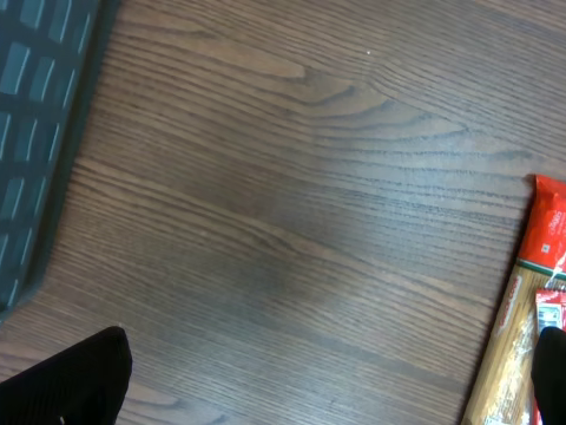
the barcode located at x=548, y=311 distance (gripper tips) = 23.8 cm
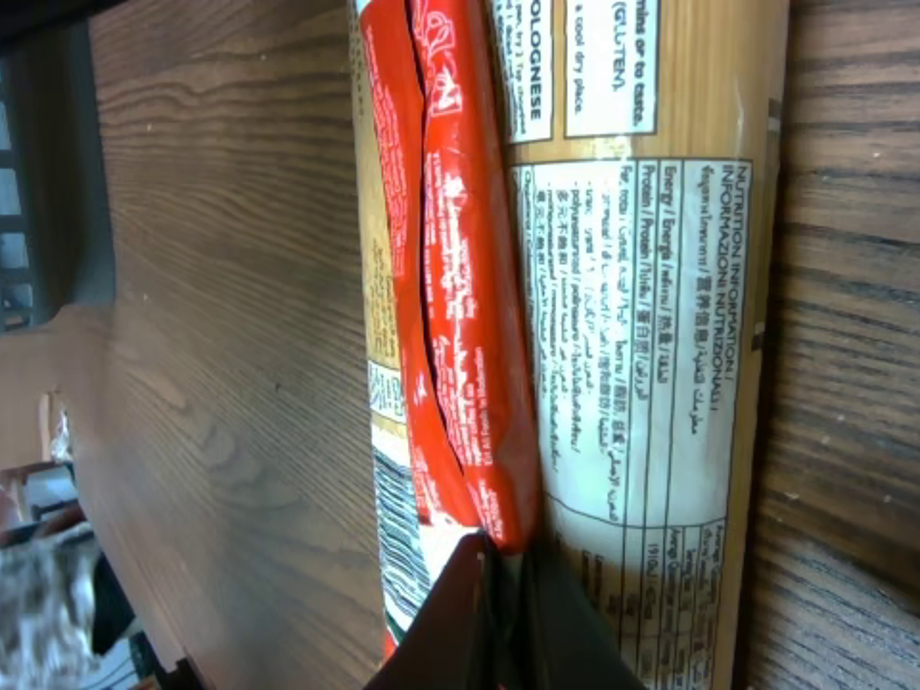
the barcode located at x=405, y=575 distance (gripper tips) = 4.1 cm
